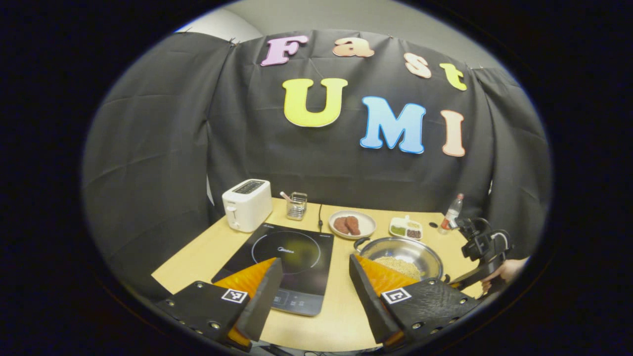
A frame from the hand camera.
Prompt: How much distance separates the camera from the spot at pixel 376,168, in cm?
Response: 80.5 centimetres

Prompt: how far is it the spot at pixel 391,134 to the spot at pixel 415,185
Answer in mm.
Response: 366 millimetres

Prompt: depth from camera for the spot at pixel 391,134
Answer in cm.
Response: 73.3 centimetres

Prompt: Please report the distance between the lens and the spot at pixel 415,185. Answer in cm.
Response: 79.8 centimetres

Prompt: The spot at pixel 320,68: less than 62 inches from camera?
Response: yes

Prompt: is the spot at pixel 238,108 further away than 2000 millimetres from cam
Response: no

